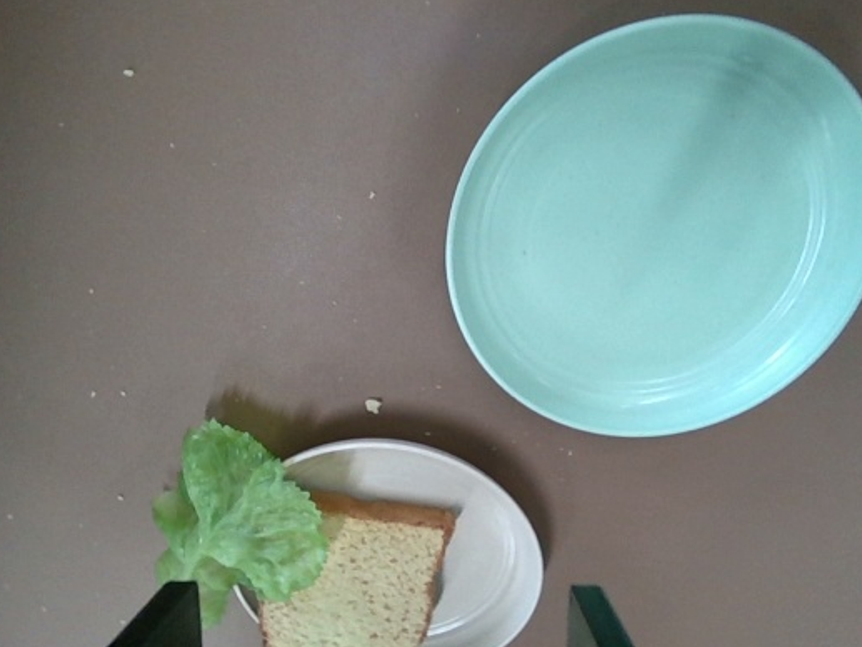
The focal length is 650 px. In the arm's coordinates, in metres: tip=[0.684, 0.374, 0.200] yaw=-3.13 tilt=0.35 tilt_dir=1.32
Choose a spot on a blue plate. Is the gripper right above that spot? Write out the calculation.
Blue plate: pixel (669, 217)
Where the gripper would land: (445, 311)
Error right in the picture ≈ 0.109 m
Error up in the picture ≈ 0.054 m
Picture right, in the arm's axes = (cos(yaw), sin(yaw)) = (cos(-3.13), sin(-3.13)) = (-1.000, -0.012)
Picture up, in the arm's axes = (-sin(yaw), cos(yaw)) = (0.012, -1.000)
Move = error right · picture right + error up · picture up = 0.109 · (-1.000, -0.012) + 0.054 · (0.012, -1.000) = (-0.108, -0.055) m
Target = tip + move = (0.684, 0.374) + (-0.108, -0.055) = (0.576, 0.319) m
Distance to move = √((-0.108)² + (-0.055)²) = 0.121 m
Lined up (within 0.02 m)? 0.121 ≥ 0.02, so no
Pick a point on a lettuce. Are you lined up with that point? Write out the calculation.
Lettuce: pixel (239, 522)
Where the gripper would land: (445, 311)
Error right in the picture ≈ -0.114 m
Error up in the picture ≈ -0.115 m
Picture right, in the arm's axes = (cos(yaw), sin(yaw)) = (cos(-3.13), sin(-3.13)) = (-1.000, -0.012)
Picture up, in the arm's axes = (-sin(yaw), cos(yaw)) = (0.012, -1.000)
Move = error right · picture right + error up · picture up = -0.114 · (-1.000, -0.012) + (-0.115) · (0.012, -1.000) = (0.113, 0.116) m
Target = tip + move = (0.684, 0.374) + (0.113, 0.116) = (0.797, 0.490) m
Distance to move = √(0.113² + 0.116²) = 0.162 m
Lined up (within 0.02 m)? 0.162 ≥ 0.02, so no
